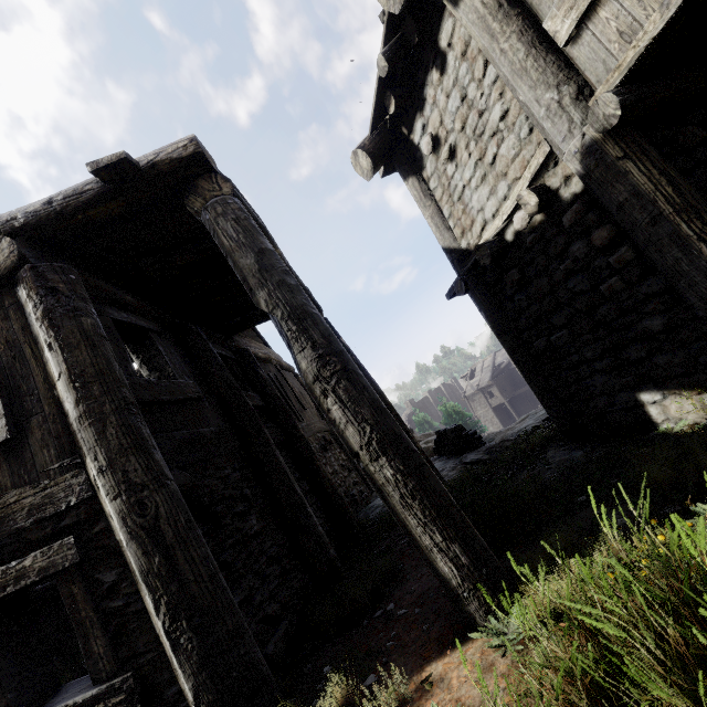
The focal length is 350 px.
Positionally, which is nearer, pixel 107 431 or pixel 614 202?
pixel 107 431

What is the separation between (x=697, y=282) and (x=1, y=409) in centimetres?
626

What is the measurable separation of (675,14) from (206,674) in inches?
232

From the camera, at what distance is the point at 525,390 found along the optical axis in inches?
1774

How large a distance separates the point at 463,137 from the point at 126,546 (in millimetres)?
6040

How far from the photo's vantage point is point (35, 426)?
130 inches

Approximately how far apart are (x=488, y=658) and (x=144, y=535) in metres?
2.60

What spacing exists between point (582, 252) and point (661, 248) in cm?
86

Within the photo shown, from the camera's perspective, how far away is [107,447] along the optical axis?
3016mm

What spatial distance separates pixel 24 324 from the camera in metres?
3.57

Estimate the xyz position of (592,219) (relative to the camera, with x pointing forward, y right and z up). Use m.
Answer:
(3.64, 2.46, 1.38)

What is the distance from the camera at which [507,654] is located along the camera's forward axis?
2.04 meters

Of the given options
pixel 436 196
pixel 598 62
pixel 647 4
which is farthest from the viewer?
pixel 436 196

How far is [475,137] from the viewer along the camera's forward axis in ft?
15.5

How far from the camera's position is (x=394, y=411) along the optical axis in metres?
7.35

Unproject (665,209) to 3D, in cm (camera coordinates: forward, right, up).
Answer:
(303, 268, 124)

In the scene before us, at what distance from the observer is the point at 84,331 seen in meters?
3.46

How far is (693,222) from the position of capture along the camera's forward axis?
294 centimetres

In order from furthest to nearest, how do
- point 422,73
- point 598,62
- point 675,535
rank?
point 422,73
point 598,62
point 675,535

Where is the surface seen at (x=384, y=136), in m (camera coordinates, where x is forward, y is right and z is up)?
(6.21, 0.55, 3.81)

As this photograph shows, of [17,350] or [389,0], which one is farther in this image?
[389,0]

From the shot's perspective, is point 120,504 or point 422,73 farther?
point 422,73

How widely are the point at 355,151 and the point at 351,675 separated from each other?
6955 mm
